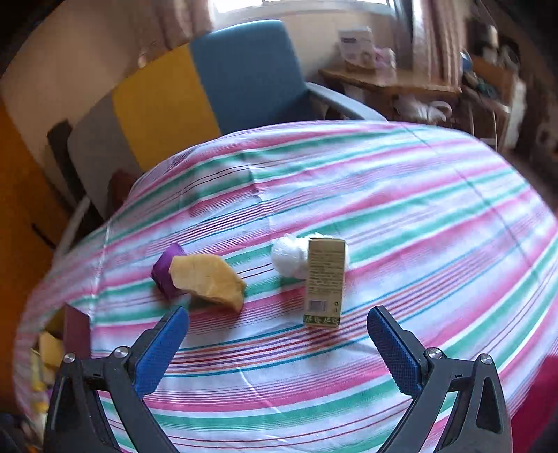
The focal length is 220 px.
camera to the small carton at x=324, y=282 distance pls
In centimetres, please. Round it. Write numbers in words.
sixteen centimetres

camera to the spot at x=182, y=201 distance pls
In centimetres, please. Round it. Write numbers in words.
thirty-three centimetres

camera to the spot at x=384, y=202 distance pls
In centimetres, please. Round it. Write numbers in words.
twenty-five centimetres

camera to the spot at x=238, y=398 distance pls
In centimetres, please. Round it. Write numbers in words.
sixteen centimetres

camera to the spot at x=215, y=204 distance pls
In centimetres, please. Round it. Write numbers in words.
thirty-two centimetres

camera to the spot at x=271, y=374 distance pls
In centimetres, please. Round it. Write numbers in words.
seventeen centimetres

